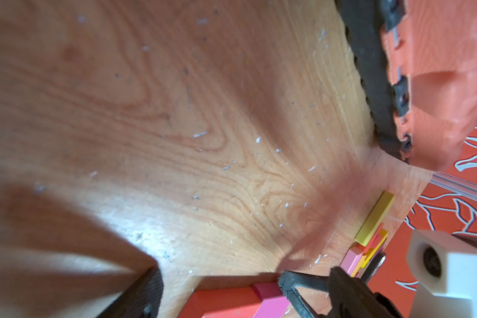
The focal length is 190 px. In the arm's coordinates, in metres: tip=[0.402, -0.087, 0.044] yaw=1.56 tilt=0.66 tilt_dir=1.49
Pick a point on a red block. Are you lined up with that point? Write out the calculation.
Red block: pixel (217, 313)
Where the gripper would land if it went straight down: (217, 242)
Offset right in the image ≈ -0.011 m
Offset up in the image ≈ -0.038 m
Image right, in the arm's axes = (cos(yaw), sin(yaw)) = (cos(1.56), sin(1.56)) = (0.011, 1.000)
Image up, in the arm's axes = (-sin(yaw), cos(yaw)) = (-1.000, 0.011)
Move = offset right * image right + offset up * image up = -0.011 * (0.011, 1.000) + (-0.038) * (-1.000, 0.011) = (0.038, -0.011) m
New position = tip + move = (0.402, -0.087) + (0.038, -0.011) = (0.440, -0.098) m
Distance to move = sqrt(0.038^2 + (-0.011)^2) = 0.040 m
Lined up (within 0.02 m)? 0.040 >= 0.02, so no
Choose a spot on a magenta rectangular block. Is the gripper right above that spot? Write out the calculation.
Magenta rectangular block: pixel (353, 255)
Where the gripper would land if it went straight down: (217, 242)
Offset right in the image ≈ 0.232 m
Offset up in the image ≈ -0.181 m
Image right, in the arm's axes = (cos(yaw), sin(yaw)) = (cos(1.56), sin(1.56)) = (0.011, 1.000)
Image up, in the arm's axes = (-sin(yaw), cos(yaw)) = (-1.000, 0.011)
Move = offset right * image right + offset up * image up = 0.232 * (0.011, 1.000) + (-0.181) * (-1.000, 0.011) = (0.184, 0.230) m
New position = tip + move = (0.402, -0.087) + (0.184, 0.230) = (0.586, 0.143) m
Distance to move = sqrt(0.184^2 + 0.230^2) = 0.295 m
Lined up (within 0.02 m)? 0.295 >= 0.02, so no
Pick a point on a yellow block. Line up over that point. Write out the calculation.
Yellow block: pixel (382, 206)
Where the gripper would land if it went straight down: (217, 242)
Offset right in the image ≈ 0.281 m
Offset up in the image ≈ -0.110 m (measured parallel to the ground, though from here the point appears above the landing spot)
Image right, in the arm's axes = (cos(yaw), sin(yaw)) = (cos(1.56), sin(1.56)) = (0.011, 1.000)
Image up, in the arm's axes = (-sin(yaw), cos(yaw)) = (-1.000, 0.011)
Move = offset right * image right + offset up * image up = 0.281 * (0.011, 1.000) + (-0.110) * (-1.000, 0.011) = (0.113, 0.280) m
New position = tip + move = (0.402, -0.087) + (0.113, 0.280) = (0.515, 0.193) m
Distance to move = sqrt(0.113^2 + 0.280^2) = 0.302 m
Lined up to begin with (within 0.02 m)? 0.302 >= 0.02, so no
